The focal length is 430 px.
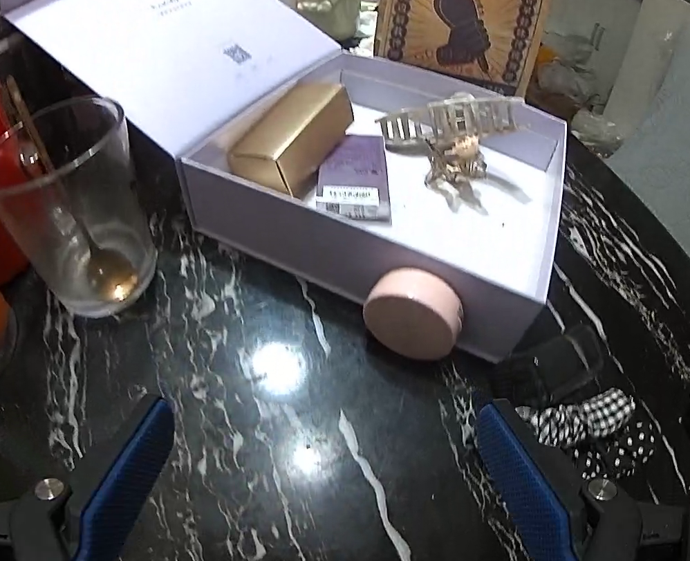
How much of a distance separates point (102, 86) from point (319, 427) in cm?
24.8

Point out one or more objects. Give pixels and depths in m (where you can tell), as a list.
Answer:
- empty glass (74, 206)
- gold box (292, 138): 0.269 m
- pink round case (412, 313): 0.200 m
- black marble table (254, 542): 0.162 m
- purple packet (354, 178): 0.294 m
- open lilac box (504, 300): 0.196 m

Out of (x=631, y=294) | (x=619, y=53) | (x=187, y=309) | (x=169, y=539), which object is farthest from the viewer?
(x=619, y=53)

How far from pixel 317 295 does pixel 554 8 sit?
242.3 cm

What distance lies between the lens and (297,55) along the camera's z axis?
1.070ft

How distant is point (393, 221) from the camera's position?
291 mm

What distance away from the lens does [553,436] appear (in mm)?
171

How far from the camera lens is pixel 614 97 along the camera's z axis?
142.6 cm

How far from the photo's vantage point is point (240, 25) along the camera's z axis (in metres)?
0.307

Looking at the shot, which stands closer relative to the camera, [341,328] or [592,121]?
[341,328]

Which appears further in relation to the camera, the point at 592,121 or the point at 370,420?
the point at 592,121

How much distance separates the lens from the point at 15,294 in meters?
0.231

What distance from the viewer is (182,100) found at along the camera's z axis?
0.822ft

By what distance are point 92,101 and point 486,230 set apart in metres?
0.271

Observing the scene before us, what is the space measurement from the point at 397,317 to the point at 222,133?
0.166 metres

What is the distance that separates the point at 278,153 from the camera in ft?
0.856

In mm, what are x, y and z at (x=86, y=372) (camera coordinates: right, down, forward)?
(-146, 52, 204)

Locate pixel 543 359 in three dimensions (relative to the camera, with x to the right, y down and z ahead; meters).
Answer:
(0.093, 0.036, 0.181)
